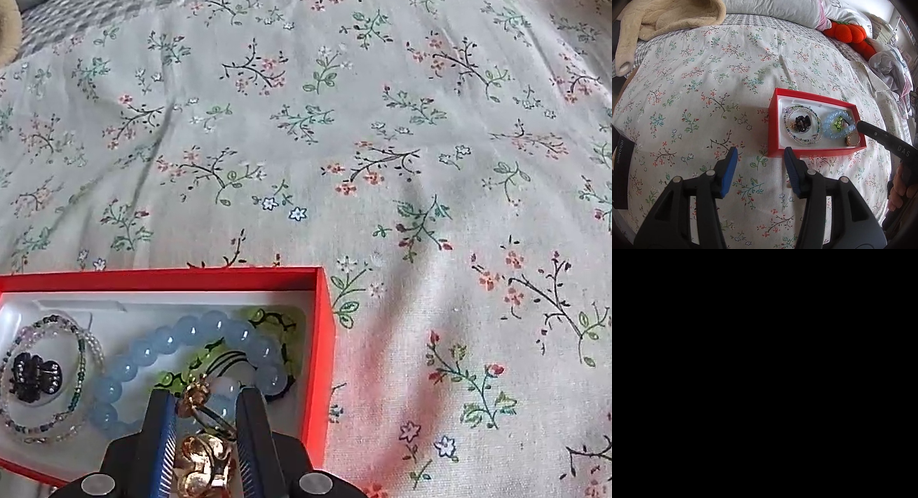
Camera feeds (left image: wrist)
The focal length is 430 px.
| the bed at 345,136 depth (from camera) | 28.1 centimeters. |
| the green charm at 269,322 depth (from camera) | 16.0 centimeters. |
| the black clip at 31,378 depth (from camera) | 15.9 centimeters. |
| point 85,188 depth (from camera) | 29.5 centimeters. |
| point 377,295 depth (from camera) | 20.8 centimeters. |
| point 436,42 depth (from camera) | 30.8 centimeters. |
